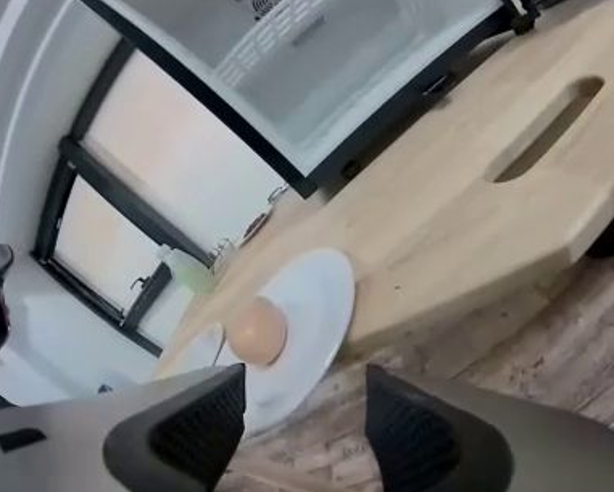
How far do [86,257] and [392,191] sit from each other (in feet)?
5.927

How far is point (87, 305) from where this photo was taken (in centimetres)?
131.5

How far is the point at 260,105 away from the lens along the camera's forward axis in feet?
1.402

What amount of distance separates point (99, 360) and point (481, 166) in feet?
6.633

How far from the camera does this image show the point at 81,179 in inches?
39.91

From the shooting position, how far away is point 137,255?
1.243 metres

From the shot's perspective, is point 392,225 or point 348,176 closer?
point 392,225

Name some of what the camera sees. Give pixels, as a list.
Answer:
- black fridge (305, 10)

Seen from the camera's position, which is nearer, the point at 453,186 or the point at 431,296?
the point at 431,296

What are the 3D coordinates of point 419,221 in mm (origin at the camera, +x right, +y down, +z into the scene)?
(71, -15, 145)

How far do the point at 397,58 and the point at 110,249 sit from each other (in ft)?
5.332

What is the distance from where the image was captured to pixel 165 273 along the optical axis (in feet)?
4.137

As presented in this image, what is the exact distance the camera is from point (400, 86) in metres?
0.249

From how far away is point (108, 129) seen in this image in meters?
0.956

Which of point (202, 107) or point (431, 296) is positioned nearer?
point (431, 296)

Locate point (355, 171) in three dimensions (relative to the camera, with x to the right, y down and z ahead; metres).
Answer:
(0.064, -0.098, 0.311)

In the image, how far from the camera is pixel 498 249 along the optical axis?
0.292 feet

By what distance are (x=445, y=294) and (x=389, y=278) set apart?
0.125 feet
